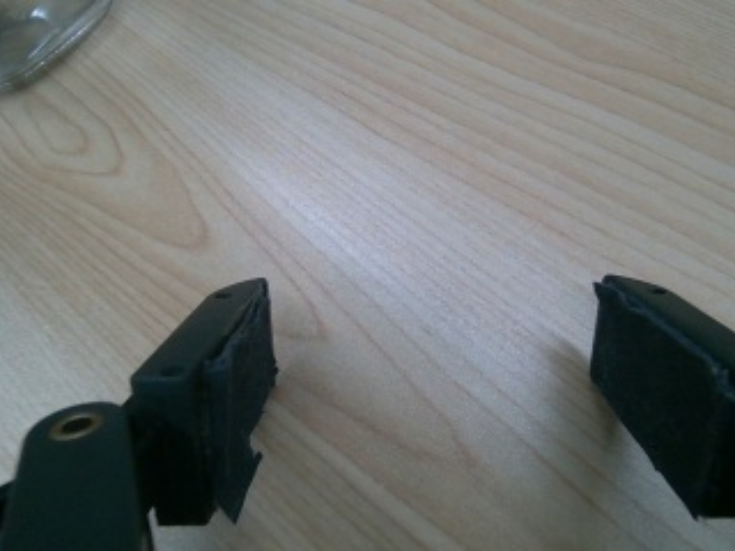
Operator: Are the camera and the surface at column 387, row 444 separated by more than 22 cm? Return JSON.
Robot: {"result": false}
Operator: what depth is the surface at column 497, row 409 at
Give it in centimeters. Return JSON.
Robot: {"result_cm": 10.5}
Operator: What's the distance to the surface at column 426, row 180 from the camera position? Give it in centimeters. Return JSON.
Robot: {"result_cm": 13.5}
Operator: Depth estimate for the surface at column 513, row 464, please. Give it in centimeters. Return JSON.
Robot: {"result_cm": 9.9}
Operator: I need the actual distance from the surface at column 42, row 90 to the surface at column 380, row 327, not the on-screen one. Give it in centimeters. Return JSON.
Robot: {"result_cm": 13.1}
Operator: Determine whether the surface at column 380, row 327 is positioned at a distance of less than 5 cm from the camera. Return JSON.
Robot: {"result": false}
